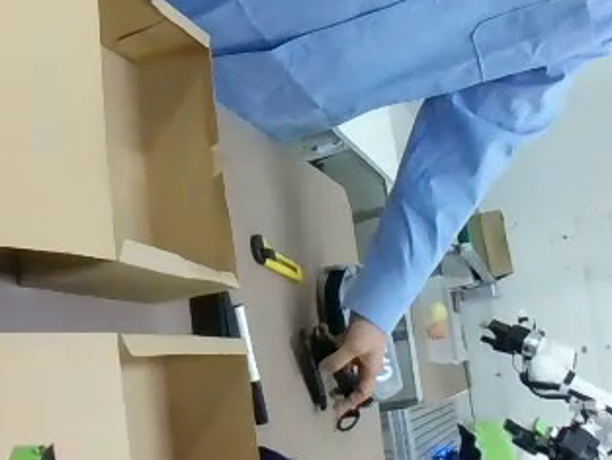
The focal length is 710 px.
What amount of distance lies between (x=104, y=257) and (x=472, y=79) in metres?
0.54

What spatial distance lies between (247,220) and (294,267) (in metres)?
0.12

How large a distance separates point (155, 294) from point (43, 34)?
0.24 metres

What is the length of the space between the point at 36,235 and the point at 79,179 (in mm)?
53

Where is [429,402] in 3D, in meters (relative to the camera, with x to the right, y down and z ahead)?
(0.400, 0.548, 2.209)

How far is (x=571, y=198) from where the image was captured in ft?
12.56

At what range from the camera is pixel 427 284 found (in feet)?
7.49

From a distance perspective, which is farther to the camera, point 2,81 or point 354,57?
point 354,57

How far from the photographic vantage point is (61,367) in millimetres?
374

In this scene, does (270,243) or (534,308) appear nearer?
(270,243)

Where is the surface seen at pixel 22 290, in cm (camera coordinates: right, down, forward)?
(-19.5, 4.1, 46.1)

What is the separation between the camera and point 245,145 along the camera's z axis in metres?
0.89

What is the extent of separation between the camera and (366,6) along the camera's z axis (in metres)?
0.74

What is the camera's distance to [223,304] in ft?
2.33

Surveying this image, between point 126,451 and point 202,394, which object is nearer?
point 126,451

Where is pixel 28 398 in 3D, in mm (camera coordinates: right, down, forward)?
(-147, 89, 350)

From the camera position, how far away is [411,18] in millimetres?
749

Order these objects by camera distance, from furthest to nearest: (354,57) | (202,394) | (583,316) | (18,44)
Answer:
1. (583,316)
2. (354,57)
3. (202,394)
4. (18,44)

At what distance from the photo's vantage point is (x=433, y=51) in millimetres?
781

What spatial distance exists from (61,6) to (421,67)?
0.48 meters

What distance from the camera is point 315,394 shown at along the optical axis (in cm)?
92.2

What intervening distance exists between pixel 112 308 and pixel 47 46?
228 mm

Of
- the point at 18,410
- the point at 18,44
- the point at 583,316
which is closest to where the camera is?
the point at 18,410
